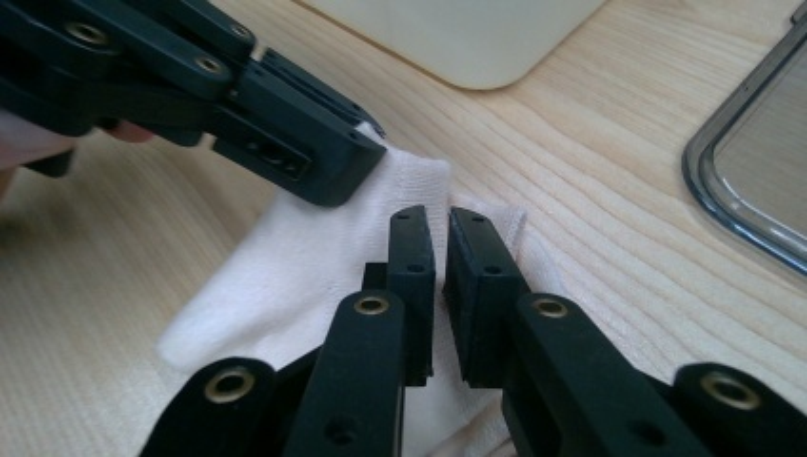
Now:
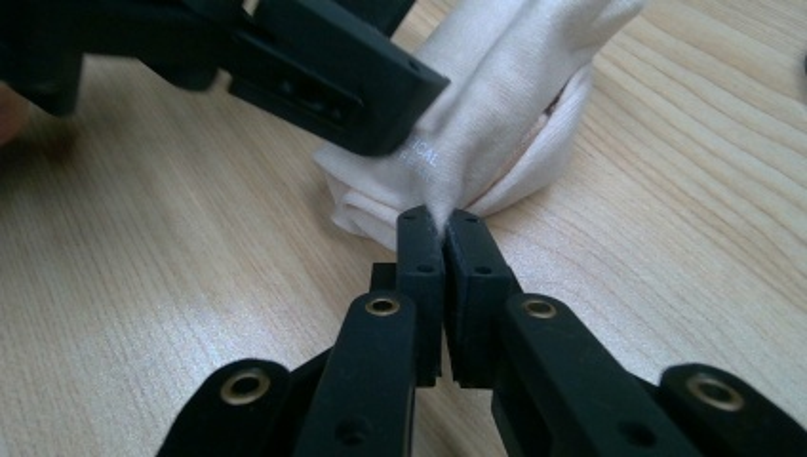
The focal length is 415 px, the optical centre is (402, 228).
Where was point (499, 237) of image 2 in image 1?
hidden
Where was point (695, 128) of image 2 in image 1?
[591, 235]
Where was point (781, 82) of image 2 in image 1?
[664, 181]
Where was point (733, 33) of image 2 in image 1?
[622, 131]
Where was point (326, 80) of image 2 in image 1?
moved
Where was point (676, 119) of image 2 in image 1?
[574, 226]
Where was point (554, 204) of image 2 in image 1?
hidden
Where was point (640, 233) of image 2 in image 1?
hidden
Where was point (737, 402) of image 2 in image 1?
on the gripper
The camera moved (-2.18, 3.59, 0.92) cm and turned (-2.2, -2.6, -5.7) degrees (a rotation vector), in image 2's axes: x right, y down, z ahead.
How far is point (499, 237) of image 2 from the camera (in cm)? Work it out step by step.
Same point in image 1: hidden, so can't triangulate
Estimated depth ≈ 11.5 cm
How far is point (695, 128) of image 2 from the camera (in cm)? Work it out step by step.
Same point in image 1: (591, 235)
Lens distortion: small
With the camera's turn undone = (591, 235) rotated by (2.2, 2.6, 5.7) degrees = (613, 239)
Shift in y = 239 − 128 = 111 px
Pixels from centre = 239 − 228 = 11 px
Depth = (focal length × move down − pixels from centre × move ahead) ÷ shift = (415 × 3.59 − 11 × 0.92) ÷ 111 = (1489.85 − 10.12) ÷ 111 = 1479.73 ÷ 111 = 13.3 cm
